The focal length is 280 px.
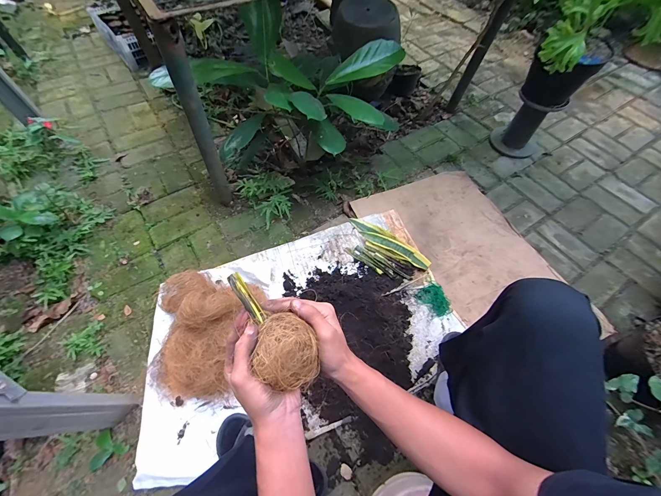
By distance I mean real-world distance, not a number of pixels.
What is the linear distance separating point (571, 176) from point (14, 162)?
7.183 feet

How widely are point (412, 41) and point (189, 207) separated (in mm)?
1525

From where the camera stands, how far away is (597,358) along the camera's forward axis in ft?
1.136

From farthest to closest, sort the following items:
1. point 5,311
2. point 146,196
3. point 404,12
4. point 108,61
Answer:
point 404,12 → point 108,61 → point 146,196 → point 5,311

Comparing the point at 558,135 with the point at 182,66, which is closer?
the point at 182,66

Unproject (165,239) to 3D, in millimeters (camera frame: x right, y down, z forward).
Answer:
(-565, -29, 968)

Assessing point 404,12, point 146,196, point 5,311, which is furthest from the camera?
point 404,12

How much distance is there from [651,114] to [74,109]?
275.3 centimetres

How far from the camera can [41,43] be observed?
1523mm

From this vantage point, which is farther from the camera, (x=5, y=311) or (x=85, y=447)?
(x=5, y=311)

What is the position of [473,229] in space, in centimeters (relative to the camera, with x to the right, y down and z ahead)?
(51.1, -6.5, 101.5)

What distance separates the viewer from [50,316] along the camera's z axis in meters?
0.823

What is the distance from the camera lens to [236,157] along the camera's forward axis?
1.137 metres

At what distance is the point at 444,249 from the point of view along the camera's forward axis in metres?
0.965

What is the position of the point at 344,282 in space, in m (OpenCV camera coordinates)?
(0.044, 0.105, 0.870)

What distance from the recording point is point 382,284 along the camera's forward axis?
0.879 metres

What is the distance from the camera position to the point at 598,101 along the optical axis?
149.4 centimetres

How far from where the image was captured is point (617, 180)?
115.7 centimetres

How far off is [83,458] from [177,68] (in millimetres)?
903

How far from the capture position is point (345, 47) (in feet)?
3.887

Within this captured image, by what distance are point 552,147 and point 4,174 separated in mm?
2216

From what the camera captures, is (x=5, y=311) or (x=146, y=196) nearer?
(x=5, y=311)

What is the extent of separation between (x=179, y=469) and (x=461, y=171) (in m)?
1.299
